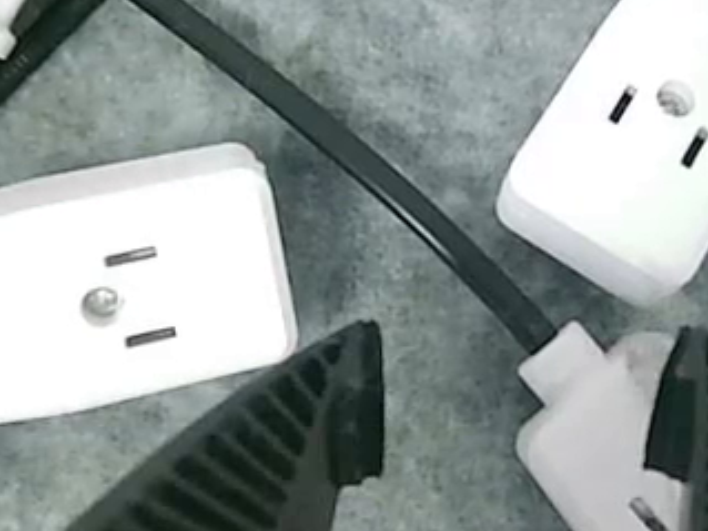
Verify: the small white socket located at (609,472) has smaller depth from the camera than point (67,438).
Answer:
Yes.
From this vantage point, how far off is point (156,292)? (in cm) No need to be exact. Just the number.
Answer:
14
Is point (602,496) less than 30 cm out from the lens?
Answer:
Yes.
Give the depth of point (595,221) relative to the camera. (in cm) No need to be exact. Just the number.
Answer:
14
